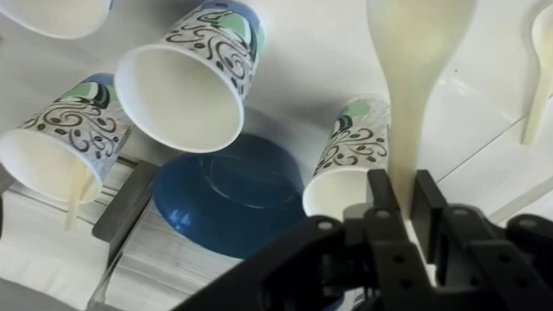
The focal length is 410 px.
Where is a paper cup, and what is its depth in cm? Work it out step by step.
Pixel: (81, 127)
Edge pixels: (47, 106), (101, 188)
Apparent size = sqrt((101 - 47)**2 + (188 - 106)**2) = 98 px
Actual size ~ 8.3 cm
Depth = focal length * actual size / apparent size = 410 * 8.3 / 98 = 34.7 cm
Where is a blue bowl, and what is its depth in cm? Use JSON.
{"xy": [229, 189], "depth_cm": 50.3}
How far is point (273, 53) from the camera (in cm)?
37.4
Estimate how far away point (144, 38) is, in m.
0.386
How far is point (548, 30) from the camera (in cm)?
31.9
